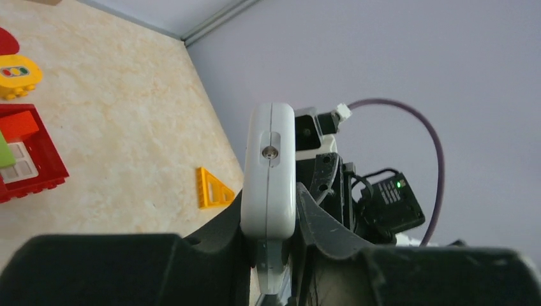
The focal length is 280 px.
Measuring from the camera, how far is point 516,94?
66.7 cm

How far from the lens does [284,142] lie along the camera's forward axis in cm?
9.5

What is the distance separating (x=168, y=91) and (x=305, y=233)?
64.3 cm

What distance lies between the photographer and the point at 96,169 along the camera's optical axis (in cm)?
40.5

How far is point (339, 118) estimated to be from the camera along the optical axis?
307 mm

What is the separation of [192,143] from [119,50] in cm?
24.3

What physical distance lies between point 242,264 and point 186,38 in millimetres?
899

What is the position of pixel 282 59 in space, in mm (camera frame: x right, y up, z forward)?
(21, 275, 811)

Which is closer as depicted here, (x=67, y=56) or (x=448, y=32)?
(x=67, y=56)

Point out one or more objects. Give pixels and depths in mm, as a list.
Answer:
- orange triangle (210, 189): 641 mm
- remote (268, 172): 89 mm

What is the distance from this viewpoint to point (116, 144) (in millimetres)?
456

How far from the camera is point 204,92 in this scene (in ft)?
2.676

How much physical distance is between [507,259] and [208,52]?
3.048 ft

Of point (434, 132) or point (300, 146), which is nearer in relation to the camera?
point (300, 146)

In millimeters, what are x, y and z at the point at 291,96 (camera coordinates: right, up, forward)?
(50, 168, 821)

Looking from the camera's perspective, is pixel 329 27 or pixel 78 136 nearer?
pixel 78 136

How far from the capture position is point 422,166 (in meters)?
0.753

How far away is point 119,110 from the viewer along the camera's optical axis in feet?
1.613
